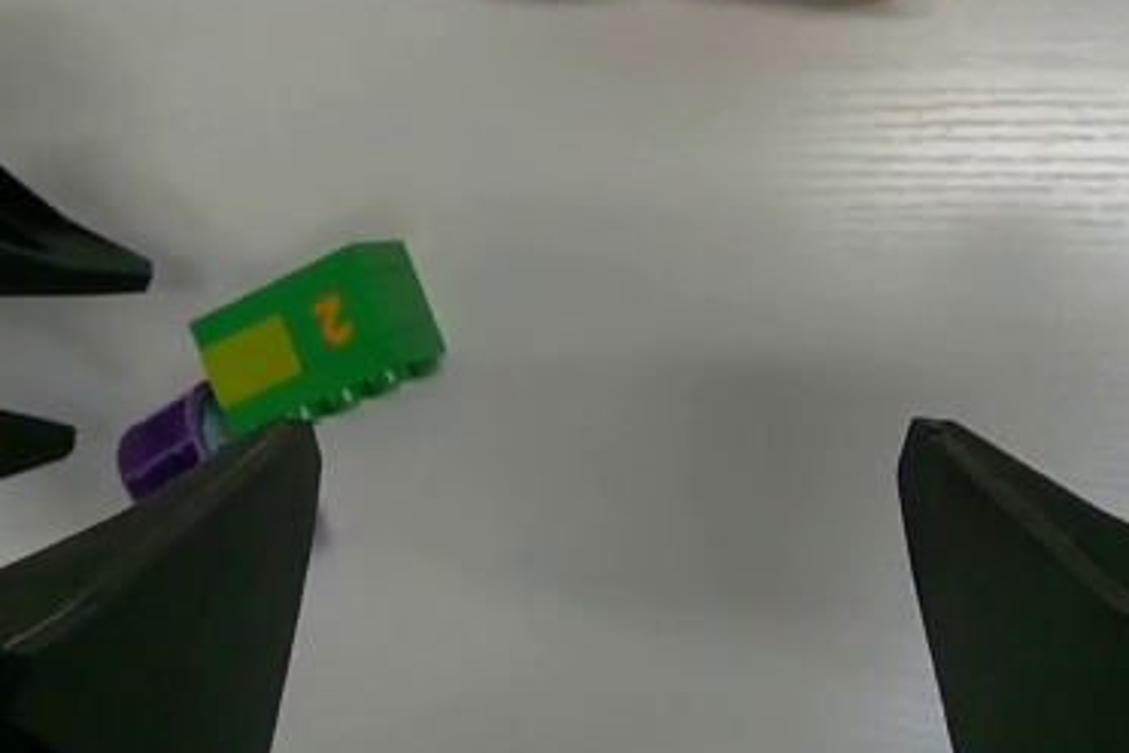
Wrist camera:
the green lego observed depth ... 13.9 inches
the green lego real width ... 1.7 inches
